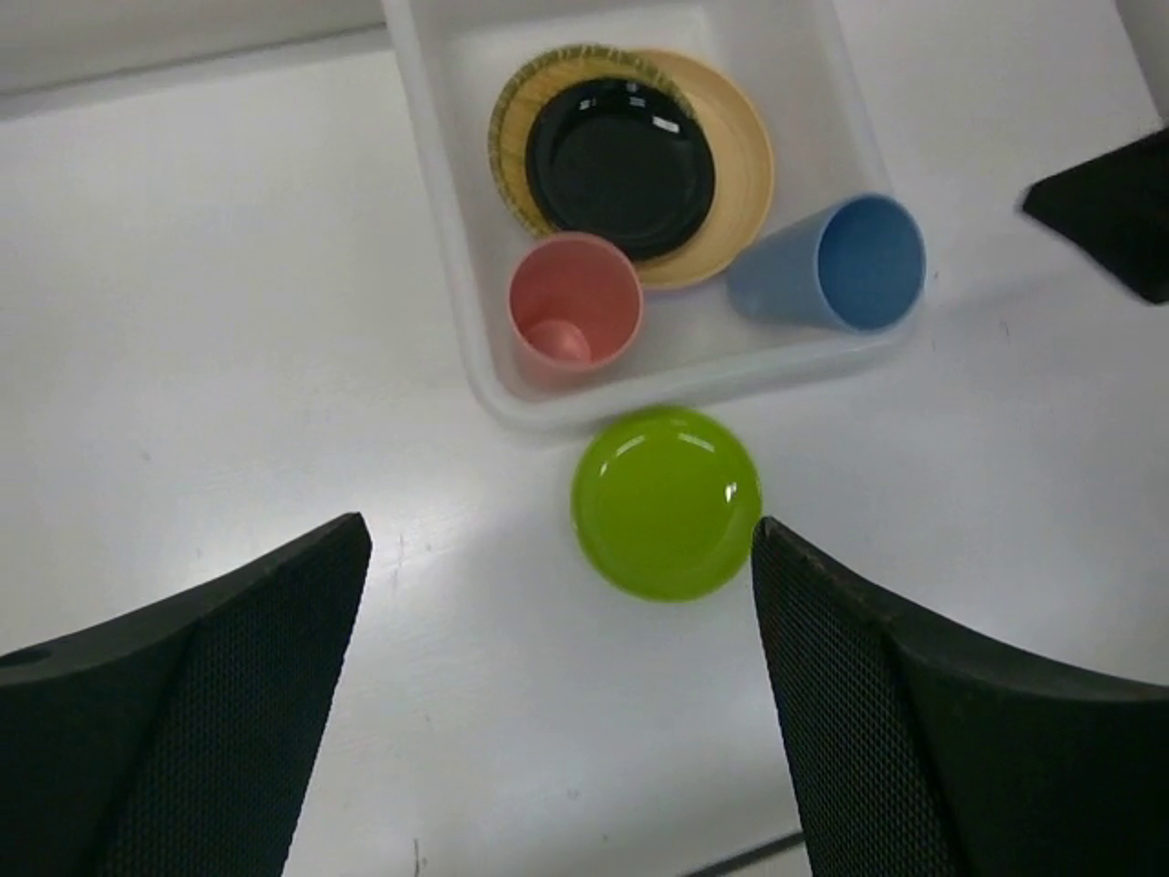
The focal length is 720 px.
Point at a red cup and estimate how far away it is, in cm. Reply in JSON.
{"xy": [574, 300], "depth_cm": 52.1}
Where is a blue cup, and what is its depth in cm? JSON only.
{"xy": [846, 269], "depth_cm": 49.6}
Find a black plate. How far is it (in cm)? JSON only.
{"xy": [618, 163], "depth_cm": 56.0}
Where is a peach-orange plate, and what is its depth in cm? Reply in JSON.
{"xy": [737, 136], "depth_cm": 58.3}
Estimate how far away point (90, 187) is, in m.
0.544
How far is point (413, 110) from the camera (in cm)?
45.6
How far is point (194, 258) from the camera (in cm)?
54.6
